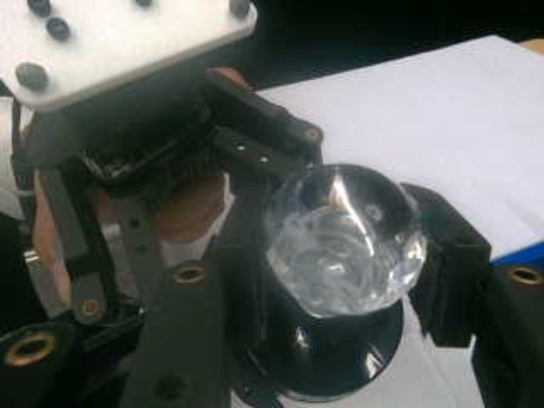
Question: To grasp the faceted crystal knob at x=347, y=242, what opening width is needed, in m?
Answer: about 0.03 m

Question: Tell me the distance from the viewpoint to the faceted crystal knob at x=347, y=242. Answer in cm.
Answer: about 8 cm

